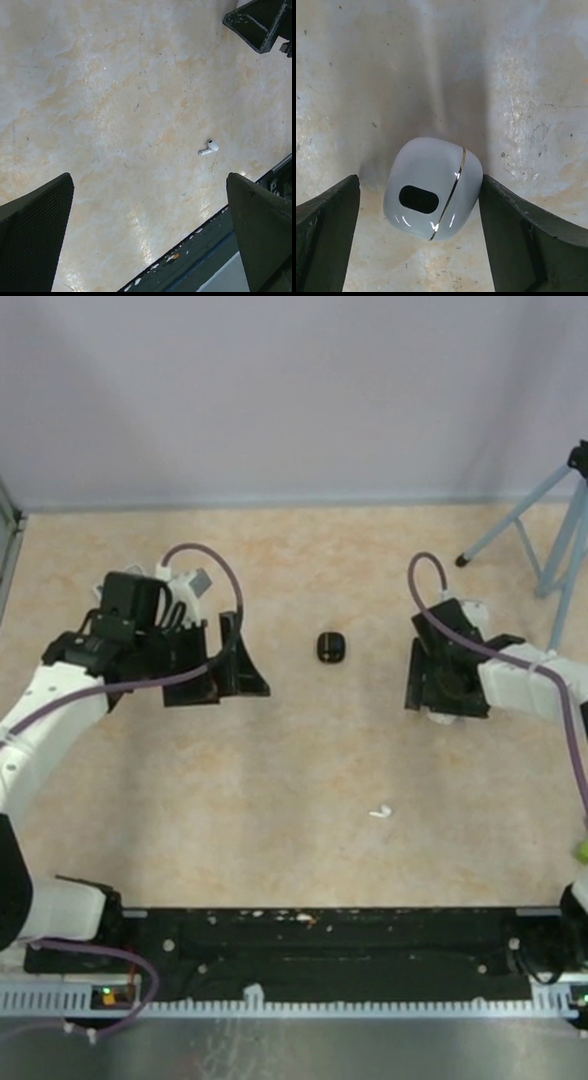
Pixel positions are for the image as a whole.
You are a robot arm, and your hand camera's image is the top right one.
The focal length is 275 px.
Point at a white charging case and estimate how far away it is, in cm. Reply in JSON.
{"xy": [432, 188], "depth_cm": 12.5}
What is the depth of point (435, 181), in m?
0.125
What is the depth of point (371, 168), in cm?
15.1
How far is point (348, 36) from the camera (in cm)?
12.8
